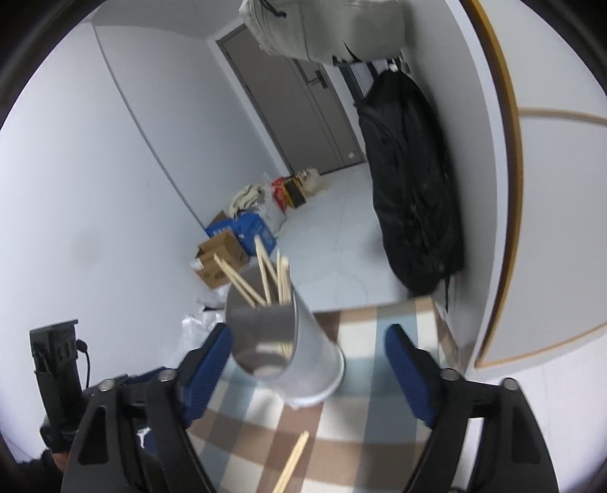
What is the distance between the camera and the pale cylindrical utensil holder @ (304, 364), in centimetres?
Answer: 23.5 centimetres.
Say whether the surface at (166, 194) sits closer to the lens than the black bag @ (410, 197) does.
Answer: No.
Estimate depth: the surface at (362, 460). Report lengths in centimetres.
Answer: 19.4 centimetres.
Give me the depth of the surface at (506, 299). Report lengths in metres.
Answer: 0.262 metres.
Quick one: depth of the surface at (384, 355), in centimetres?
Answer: 29.6 centimetres.
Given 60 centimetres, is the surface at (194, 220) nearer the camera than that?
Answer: No.
